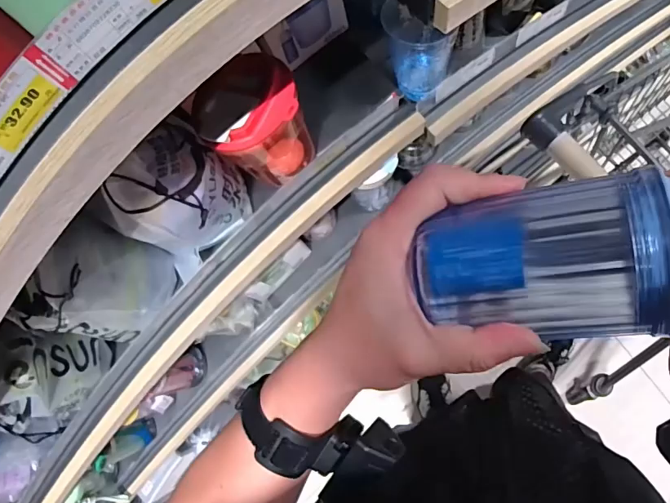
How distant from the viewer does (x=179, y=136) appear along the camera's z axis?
0.38 m

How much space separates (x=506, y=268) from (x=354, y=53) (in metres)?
0.39

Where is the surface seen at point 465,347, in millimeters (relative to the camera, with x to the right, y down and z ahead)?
(59, 44, 221)

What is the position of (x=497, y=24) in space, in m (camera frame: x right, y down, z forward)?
(0.179, -0.286, 0.556)

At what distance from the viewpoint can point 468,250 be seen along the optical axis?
0.23 meters

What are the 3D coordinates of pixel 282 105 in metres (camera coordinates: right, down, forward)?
(-0.045, -0.112, 0.380)

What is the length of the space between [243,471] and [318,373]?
89 millimetres

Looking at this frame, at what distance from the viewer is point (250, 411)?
30.0 centimetres

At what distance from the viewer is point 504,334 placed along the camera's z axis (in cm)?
21.6

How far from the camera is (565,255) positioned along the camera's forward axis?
233 millimetres

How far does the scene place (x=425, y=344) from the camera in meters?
0.23

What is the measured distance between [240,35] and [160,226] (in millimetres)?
216

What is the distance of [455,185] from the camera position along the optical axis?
9.37 inches

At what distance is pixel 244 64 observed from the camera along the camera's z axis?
379 mm

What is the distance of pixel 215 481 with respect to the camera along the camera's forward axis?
30.0cm
